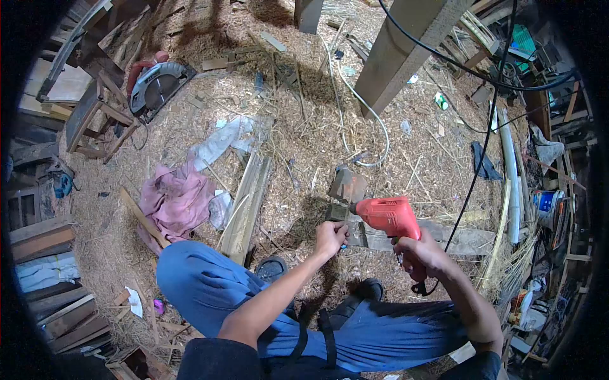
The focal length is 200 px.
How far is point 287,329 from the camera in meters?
0.362

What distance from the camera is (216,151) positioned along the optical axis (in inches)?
22.35

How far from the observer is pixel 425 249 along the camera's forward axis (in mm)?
279

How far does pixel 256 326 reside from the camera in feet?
0.801

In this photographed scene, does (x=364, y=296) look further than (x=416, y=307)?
Yes

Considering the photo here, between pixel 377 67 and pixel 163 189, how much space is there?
2.403 feet

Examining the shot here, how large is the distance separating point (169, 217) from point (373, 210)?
578 mm

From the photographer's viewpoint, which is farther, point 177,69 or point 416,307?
point 177,69

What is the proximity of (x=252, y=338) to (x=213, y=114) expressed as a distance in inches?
26.41

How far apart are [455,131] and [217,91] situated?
3.451ft

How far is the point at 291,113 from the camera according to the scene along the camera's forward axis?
1.957 feet

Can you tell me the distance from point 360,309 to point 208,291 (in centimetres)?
45.9

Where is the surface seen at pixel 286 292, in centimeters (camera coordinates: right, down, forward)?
(-3.4, 17.7, 31.4)

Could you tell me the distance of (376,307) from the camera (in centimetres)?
47.8

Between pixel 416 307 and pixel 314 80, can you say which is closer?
pixel 416 307

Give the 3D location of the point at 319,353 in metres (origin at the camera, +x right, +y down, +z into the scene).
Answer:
(0.032, 0.379, 0.342)

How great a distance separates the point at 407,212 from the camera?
0.325 m

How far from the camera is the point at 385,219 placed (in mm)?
352

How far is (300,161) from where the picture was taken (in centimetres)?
59.2

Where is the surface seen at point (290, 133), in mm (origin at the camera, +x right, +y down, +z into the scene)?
(-45, -186, 589)

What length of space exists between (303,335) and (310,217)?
347mm
